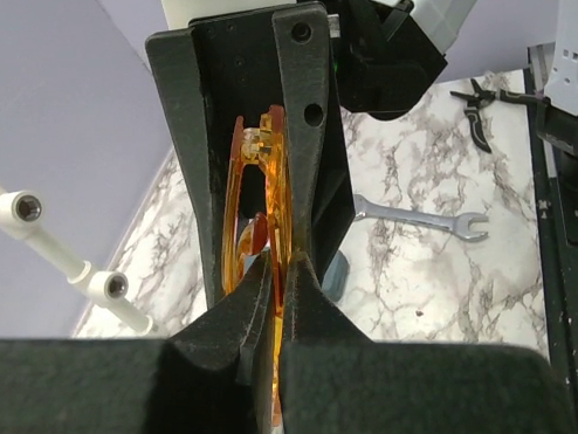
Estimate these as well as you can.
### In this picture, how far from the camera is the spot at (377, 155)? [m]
I'd say 0.763 metres.

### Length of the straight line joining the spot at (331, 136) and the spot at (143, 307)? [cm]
Roughly 64.0 centimetres in a straight line.

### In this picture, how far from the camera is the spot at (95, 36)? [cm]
It's about 87.7 centimetres away.

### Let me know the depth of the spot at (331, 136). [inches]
It's about 8.1 inches away.

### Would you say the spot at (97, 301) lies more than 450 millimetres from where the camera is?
yep

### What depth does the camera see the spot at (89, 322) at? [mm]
About 794 millimetres.

